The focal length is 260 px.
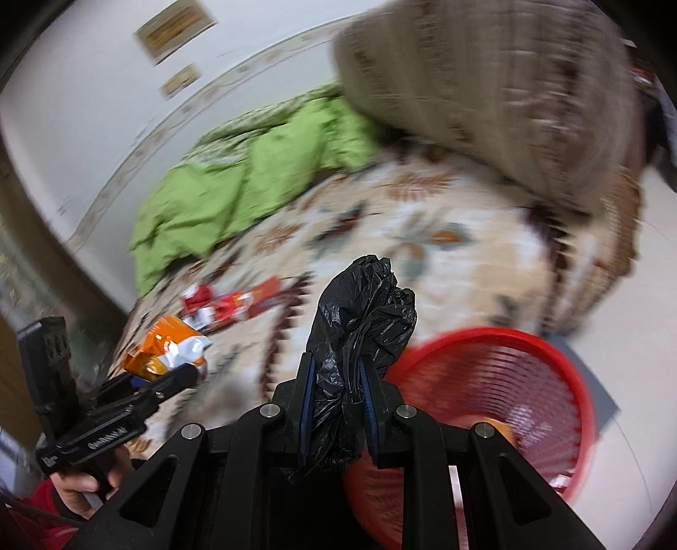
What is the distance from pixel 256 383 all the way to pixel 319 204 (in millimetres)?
460

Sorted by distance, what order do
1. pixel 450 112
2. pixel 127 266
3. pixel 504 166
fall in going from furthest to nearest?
pixel 127 266, pixel 450 112, pixel 504 166

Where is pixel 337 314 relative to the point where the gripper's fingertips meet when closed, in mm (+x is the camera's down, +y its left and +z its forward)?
(-25, -1, 4)

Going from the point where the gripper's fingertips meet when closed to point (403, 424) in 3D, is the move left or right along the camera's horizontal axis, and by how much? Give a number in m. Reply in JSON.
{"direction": "right", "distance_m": 0.021}

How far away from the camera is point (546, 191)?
0.242 metres

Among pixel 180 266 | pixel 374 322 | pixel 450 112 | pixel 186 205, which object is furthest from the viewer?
pixel 180 266

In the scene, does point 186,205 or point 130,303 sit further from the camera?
point 130,303

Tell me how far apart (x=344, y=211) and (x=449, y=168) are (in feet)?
0.808

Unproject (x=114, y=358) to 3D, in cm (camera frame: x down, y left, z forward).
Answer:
(24.5, 80.0, 67.3)

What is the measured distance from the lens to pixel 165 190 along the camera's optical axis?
765 millimetres

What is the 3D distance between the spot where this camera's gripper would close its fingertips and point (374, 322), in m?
0.029

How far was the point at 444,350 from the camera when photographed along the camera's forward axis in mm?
224

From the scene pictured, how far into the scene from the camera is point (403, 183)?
49.9 centimetres

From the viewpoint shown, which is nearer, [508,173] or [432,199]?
[508,173]

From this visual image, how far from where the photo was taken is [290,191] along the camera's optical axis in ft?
2.462

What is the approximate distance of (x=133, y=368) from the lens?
0.159m

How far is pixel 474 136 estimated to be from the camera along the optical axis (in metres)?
0.336

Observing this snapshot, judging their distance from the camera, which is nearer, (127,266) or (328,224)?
(328,224)

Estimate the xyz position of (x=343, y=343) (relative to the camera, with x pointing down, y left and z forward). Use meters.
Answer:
(0.025, -0.005, 0.124)

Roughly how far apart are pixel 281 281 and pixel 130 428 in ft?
1.194

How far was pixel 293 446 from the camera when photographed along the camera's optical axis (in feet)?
0.221

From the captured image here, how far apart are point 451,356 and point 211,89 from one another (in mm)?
1232

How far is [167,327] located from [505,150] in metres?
0.460

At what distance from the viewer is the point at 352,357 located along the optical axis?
11.6 cm

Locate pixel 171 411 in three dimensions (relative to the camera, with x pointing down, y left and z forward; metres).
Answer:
(0.206, 0.280, 0.348)

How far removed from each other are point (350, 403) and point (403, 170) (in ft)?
1.882

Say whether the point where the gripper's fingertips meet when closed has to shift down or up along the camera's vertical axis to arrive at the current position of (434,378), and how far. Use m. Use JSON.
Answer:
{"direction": "down", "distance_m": 0.047}
